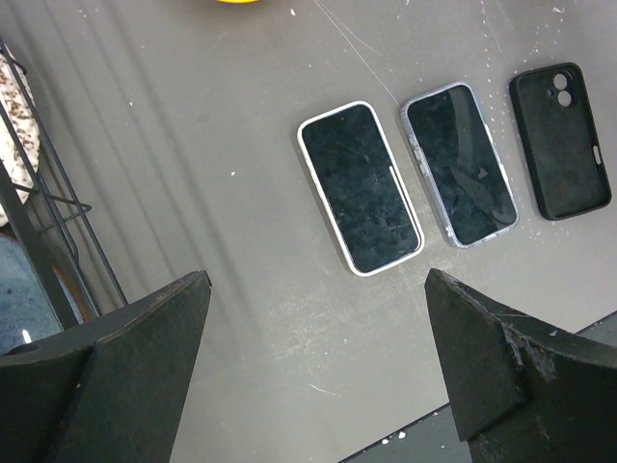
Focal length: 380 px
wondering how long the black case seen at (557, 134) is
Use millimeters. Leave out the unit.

152

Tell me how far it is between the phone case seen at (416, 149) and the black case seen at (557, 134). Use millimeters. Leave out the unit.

155

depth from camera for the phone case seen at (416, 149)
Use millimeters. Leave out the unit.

353

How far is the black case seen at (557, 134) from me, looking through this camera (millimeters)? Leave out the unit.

379

